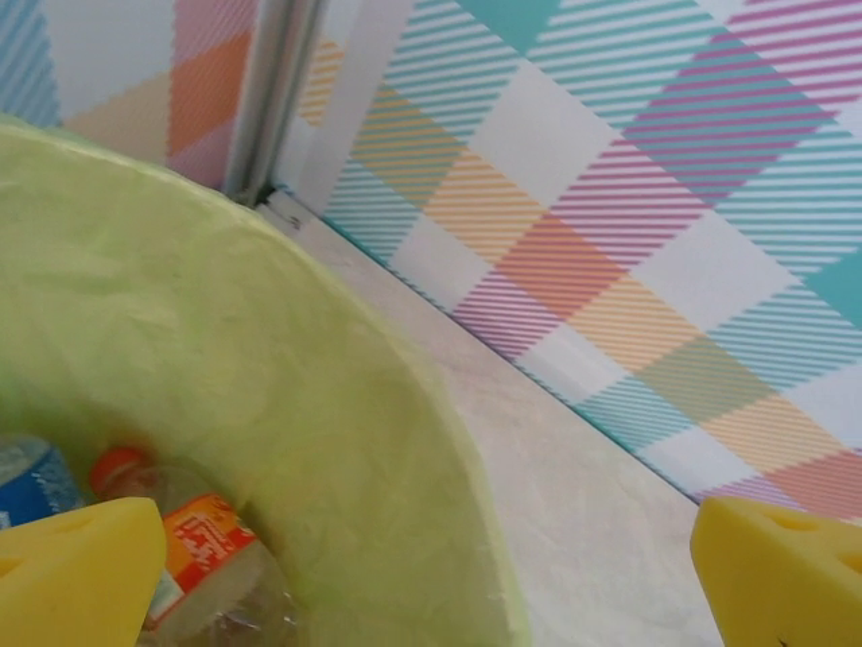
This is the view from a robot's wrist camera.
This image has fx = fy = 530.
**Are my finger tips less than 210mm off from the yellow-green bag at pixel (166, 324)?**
yes

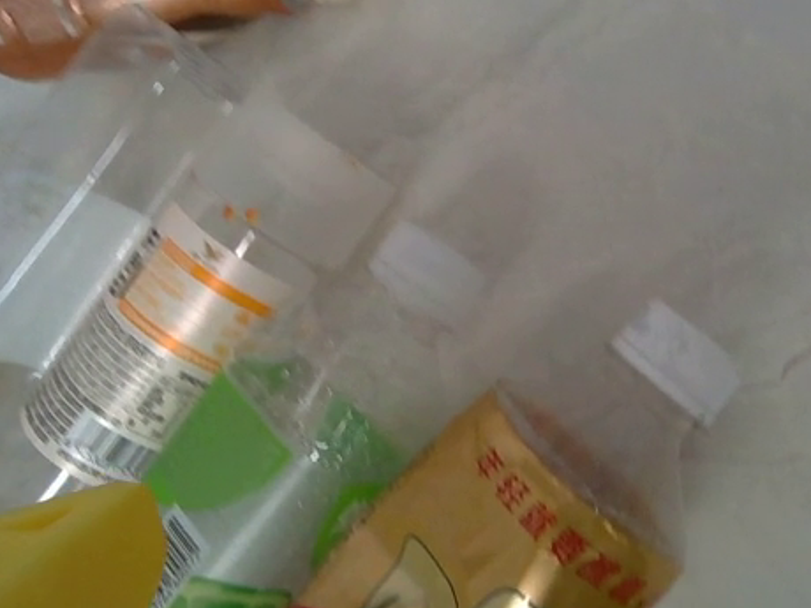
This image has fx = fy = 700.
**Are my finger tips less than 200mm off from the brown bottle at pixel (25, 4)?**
no

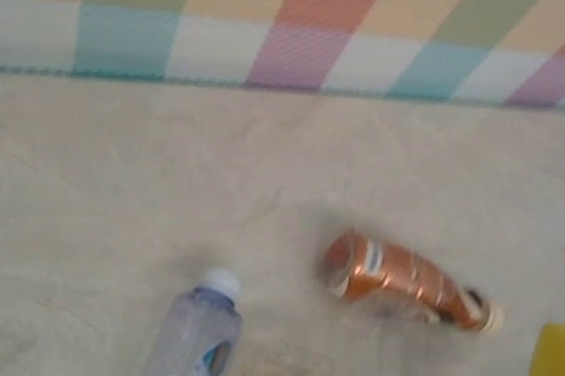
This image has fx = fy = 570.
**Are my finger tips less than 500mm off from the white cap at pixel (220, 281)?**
yes

